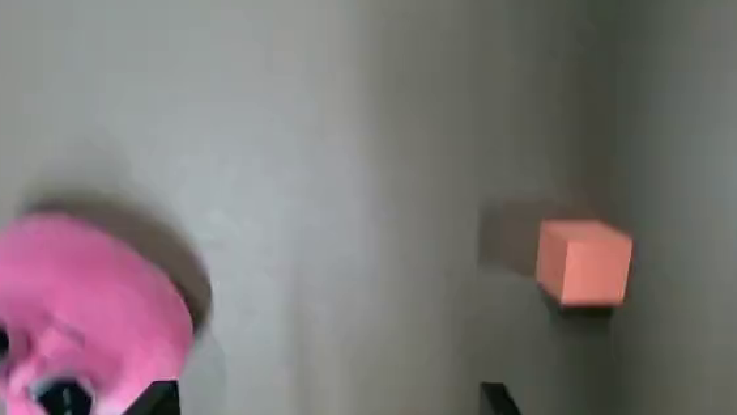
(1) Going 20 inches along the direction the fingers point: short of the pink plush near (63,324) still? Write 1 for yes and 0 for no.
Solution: 0
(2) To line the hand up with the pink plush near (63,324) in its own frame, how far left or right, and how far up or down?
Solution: Left: 8.5 inches; down: 2.0 inches
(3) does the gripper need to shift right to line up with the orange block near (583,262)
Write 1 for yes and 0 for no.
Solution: 1
